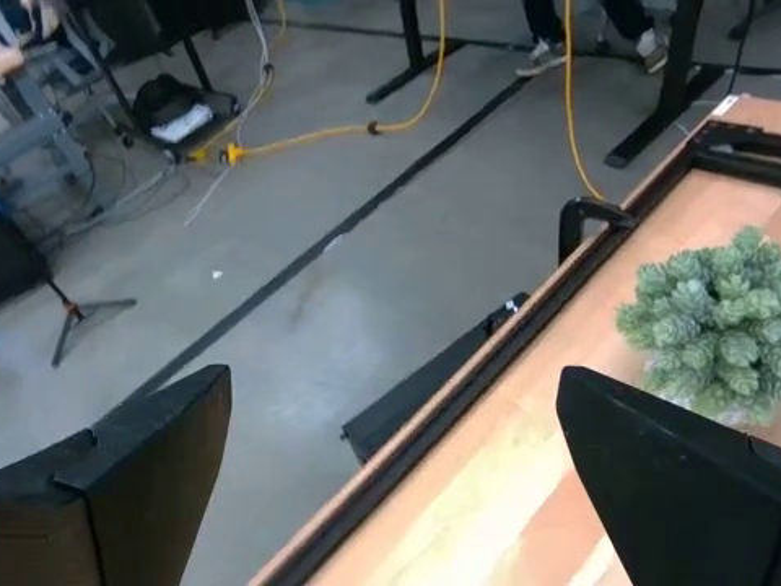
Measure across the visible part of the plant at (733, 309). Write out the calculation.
True span ≈ 12.8 cm
Edge pixels: (710, 248), (773, 415)
Span in pixels = √((773 - 710)² + (415 - 248)²) = 178 px
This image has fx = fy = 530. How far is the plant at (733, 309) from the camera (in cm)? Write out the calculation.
Distance = focal length · true span / span in pixels = 530 · 12.8 / 178 = 38.1 cm
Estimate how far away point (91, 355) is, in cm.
199.8
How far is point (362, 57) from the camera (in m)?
3.341
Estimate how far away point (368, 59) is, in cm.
329.3
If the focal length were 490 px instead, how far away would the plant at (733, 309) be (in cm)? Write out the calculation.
Distance = focal length · true span / span in pixels = 490 · 12.8 / 178 = 35.2 cm
